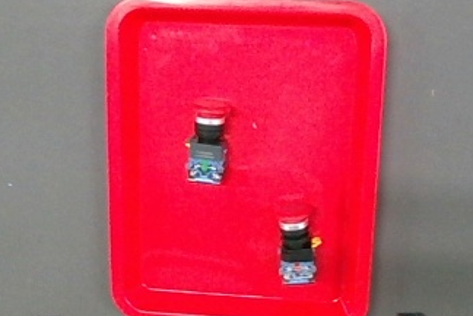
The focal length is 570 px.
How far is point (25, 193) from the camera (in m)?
0.603
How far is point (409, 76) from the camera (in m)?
0.548
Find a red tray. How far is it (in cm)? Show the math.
Position in the image: (295, 66)
Opposite edges: (109, 161), (376, 168)
Size in the image = √((376 - 109)² + (168 - 161)²) = 267 px
Actual size ≈ 26.6 cm
Distance = focal length × actual size / size in the image = 570 × 26.6 / 267 = 56.8 cm
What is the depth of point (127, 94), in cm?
55.9
